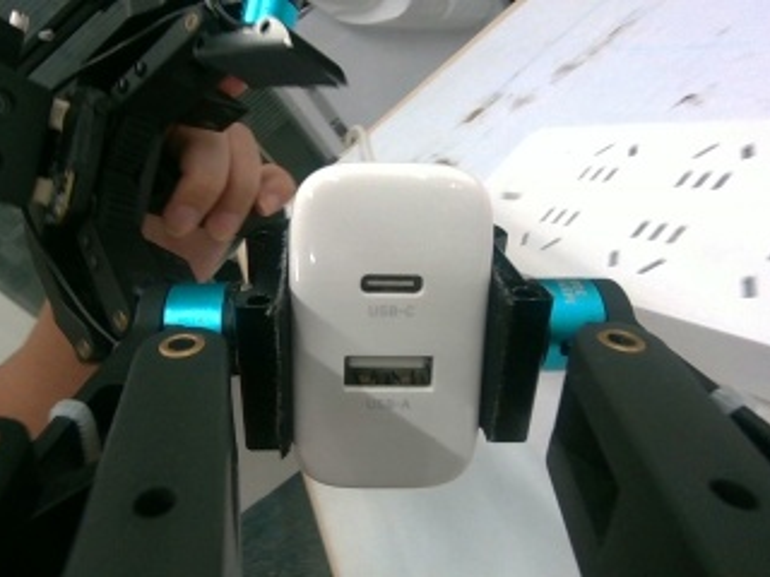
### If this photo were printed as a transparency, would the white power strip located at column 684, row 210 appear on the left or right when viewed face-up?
right

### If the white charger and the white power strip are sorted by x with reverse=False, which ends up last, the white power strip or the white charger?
the white power strip

